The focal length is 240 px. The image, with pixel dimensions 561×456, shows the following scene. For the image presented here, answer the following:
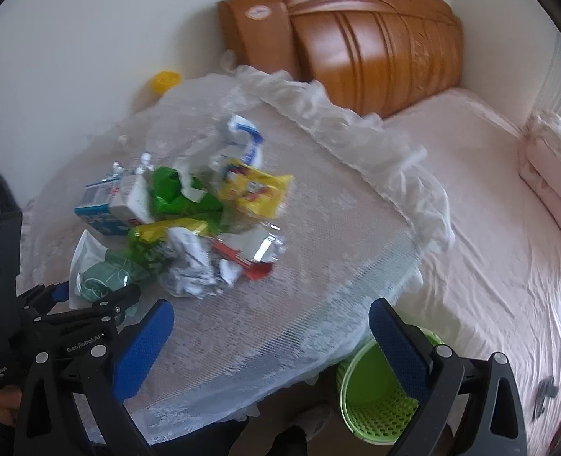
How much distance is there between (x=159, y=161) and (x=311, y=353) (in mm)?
327

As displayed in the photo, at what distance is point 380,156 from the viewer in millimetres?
256

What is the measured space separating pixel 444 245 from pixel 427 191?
67 millimetres

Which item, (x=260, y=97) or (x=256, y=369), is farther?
(x=260, y=97)

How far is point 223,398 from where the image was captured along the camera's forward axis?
19.7 centimetres

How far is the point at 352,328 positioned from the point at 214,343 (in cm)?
12.8

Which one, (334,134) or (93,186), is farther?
(334,134)

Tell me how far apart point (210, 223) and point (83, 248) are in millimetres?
144

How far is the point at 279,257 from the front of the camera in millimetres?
219

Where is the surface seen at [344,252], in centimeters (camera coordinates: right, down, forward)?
(6.0, 2.3, 21.6)

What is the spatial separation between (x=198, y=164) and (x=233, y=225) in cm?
7.2

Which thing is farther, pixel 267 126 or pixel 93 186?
pixel 267 126

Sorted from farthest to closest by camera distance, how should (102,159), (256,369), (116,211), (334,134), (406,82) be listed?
1. (406,82)
2. (102,159)
3. (334,134)
4. (116,211)
5. (256,369)

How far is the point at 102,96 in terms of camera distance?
372mm

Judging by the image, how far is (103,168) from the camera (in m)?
0.340

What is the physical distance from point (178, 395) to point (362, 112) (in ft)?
2.729

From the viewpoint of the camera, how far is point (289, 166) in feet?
0.912

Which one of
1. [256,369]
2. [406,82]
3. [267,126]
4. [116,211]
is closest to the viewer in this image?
[256,369]

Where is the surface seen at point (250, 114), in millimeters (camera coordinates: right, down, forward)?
(-47, -182, 345)

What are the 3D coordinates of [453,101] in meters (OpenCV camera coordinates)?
(0.930, -0.678, 0.870)

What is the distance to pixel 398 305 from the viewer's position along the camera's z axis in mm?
500

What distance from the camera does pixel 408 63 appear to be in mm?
636

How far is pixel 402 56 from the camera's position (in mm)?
602
